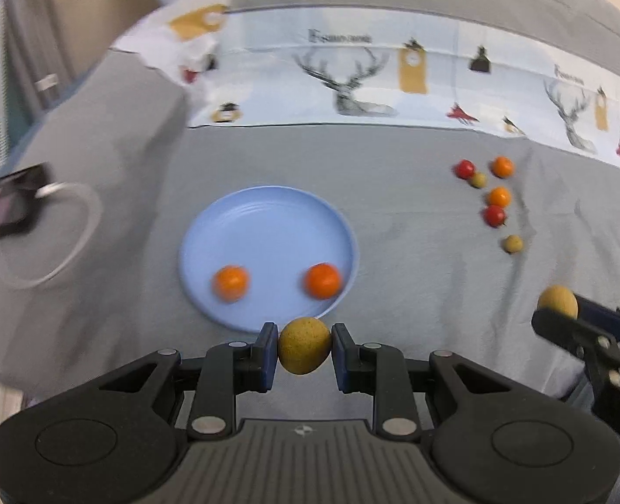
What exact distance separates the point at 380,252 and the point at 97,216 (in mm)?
322

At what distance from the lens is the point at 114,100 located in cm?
33.0

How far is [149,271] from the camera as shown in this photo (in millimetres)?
355

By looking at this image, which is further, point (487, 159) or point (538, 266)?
point (487, 159)

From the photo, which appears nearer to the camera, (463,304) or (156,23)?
(463,304)

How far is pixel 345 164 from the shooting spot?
48.6cm

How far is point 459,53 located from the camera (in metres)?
0.555

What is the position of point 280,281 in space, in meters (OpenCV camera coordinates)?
(-0.033, 0.032, 0.357)

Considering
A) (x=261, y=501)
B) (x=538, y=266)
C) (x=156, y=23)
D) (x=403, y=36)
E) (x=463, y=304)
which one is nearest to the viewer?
(x=261, y=501)

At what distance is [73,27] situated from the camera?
577mm

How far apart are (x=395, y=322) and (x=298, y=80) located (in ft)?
1.697

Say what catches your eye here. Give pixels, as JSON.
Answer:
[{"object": "phone", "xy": [3, 204]}]

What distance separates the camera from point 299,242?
0.386 m

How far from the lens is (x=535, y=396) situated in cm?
6.1

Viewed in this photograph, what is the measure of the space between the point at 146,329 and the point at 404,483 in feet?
1.110

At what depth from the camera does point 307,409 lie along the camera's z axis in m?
0.285

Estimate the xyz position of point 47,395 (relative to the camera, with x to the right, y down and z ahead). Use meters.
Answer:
(-0.207, 0.114, 0.174)

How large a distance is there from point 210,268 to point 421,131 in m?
0.442
